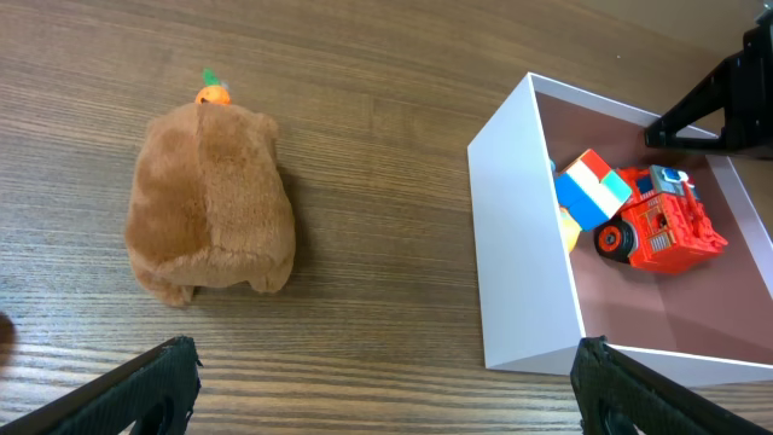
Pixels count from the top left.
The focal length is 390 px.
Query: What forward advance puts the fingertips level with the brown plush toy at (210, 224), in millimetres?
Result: I'd say 83 mm.
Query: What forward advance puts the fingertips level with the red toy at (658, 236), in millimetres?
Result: I'd say 187 mm.
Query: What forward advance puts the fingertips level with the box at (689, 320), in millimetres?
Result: I'd say 171 mm.
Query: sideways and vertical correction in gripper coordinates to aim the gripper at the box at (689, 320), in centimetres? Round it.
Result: Aligning the claw with the box at (689, 320) in the gripper's own frame takes 24 cm to the right and 14 cm down.
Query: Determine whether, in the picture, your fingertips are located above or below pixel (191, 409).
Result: The fingertips appear above pixel (191, 409) in the picture.
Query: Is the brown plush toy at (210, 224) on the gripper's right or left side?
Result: Left.
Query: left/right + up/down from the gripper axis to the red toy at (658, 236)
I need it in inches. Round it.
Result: Move 8 in to the right and 3 in down.
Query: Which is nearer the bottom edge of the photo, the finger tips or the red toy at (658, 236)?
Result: The finger tips are closer to the bottom edge than the red toy at (658, 236).
